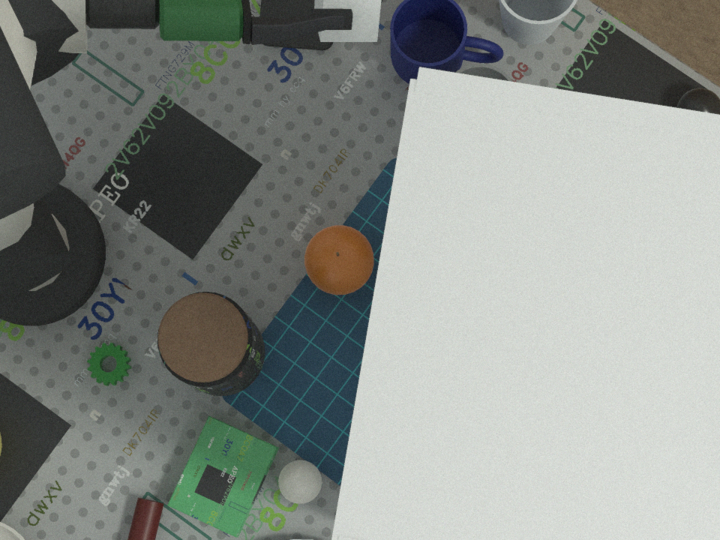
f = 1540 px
Q: From the camera, how far is the box located at (223, 476)?
A: I'd say 1.41m.
Q: From the camera, how far is the gear located at (100, 358)?
A: I'd say 1.44m.
Q: From the camera, how far is the surface at (43, 85)?
A: I'd say 1.49m.
Q: From the camera, how far is the surface at (13, 523)?
A: I'd say 1.43m.
Q: From the camera, how far is the surface at (612, 238)?
A: I'd say 0.79m.
Q: From the camera, how far is the surface at (472, 433)?
A: I'd say 0.78m.
Q: What's the camera depth reading for the jar located at (211, 343)?
A: Maybe 1.30m.
